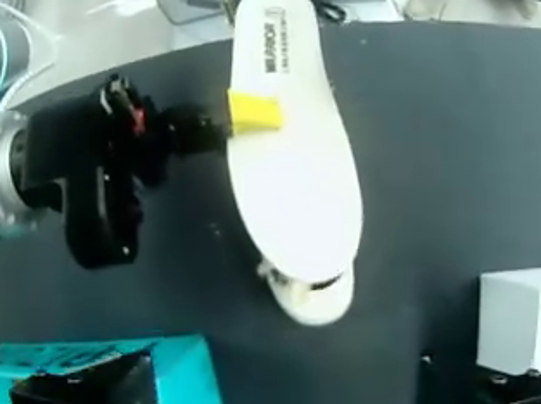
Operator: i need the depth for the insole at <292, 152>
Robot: I'd say 0.242 m.
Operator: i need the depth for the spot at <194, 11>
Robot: I'd say 1.124 m.
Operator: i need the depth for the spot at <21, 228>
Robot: I'd say 0.226 m.
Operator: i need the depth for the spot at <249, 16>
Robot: I'd say 0.275 m.
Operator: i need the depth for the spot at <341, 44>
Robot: I'd say 0.463 m.
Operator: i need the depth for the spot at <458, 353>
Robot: I'd say 0.407 m.
